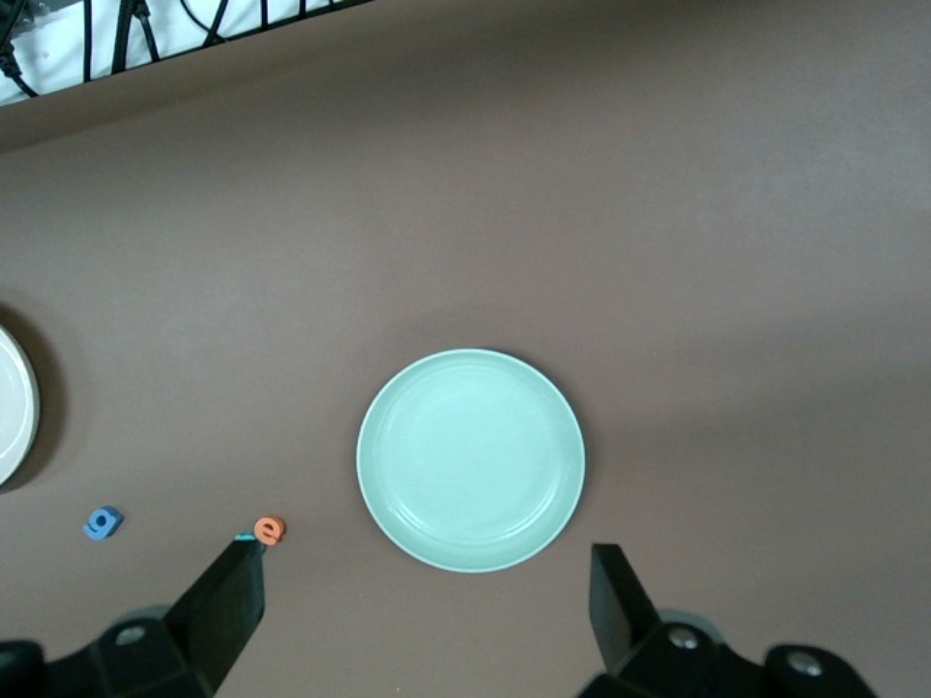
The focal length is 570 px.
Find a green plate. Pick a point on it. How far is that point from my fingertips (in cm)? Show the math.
Where the fingertips would meet: at (432, 556), depth ≈ 16.4 cm
Green plate: at (470, 457), depth ≈ 50.9 cm
Ahead = object depth - fingertip depth = 50.9 - 16.4 = 34.5 cm
Right of the fingertips ≈ 1.2 cm
Down from the fingertips ≈ 3.6 cm
Distance = √(ahead² + right² + down²) = √(34.5² + 1.2² + 3.6²) = 34.7 cm
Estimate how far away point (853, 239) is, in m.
0.474
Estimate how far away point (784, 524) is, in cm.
49.9
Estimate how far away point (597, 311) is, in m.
0.495
